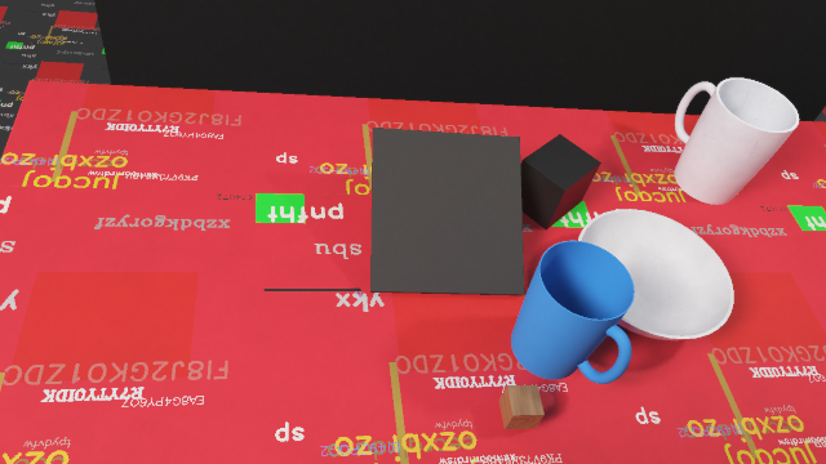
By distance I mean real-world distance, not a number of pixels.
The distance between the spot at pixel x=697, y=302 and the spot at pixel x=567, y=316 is 21.4cm.
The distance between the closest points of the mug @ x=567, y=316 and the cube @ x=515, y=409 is 2.4cm.
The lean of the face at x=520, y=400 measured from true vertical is 90°.
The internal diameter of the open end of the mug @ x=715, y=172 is 8.4cm.
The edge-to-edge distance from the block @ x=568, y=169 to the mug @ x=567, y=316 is 10.7cm.
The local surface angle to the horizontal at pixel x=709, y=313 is 55°.
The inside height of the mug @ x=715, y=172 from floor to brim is 11.5cm.
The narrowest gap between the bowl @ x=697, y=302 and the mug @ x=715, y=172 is 10.0cm.
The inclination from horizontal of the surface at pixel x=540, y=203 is 90°.
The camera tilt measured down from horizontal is 48°.
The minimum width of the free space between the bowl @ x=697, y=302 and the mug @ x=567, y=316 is 1.0cm.
